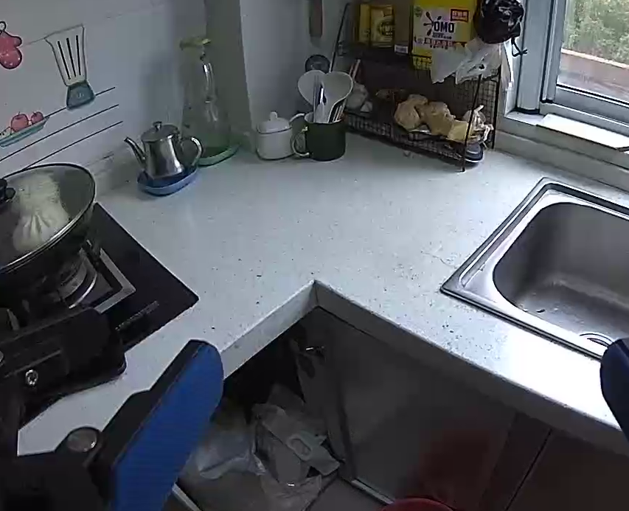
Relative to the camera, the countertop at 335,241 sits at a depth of 661 millimetres.
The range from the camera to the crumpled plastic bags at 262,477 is 913 millimetres.
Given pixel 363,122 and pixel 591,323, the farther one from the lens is pixel 363,122.
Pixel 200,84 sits 814 millimetres from the camera.
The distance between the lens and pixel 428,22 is 723 millimetres.
